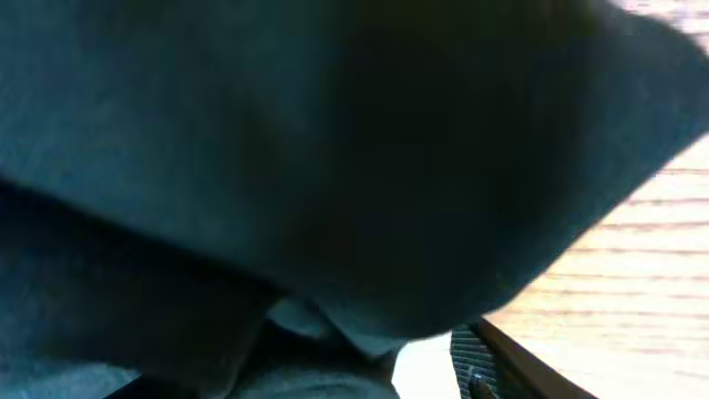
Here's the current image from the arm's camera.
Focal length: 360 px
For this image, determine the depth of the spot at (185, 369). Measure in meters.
0.063m
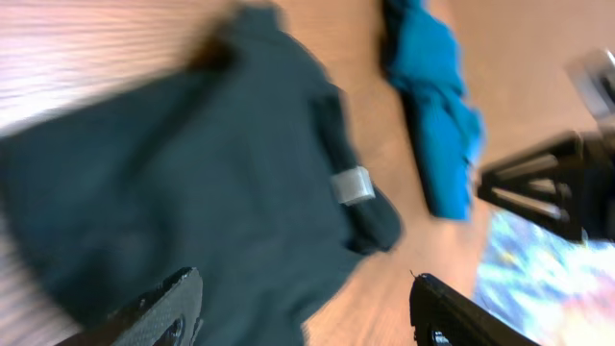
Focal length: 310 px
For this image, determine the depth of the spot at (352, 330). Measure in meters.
0.319m
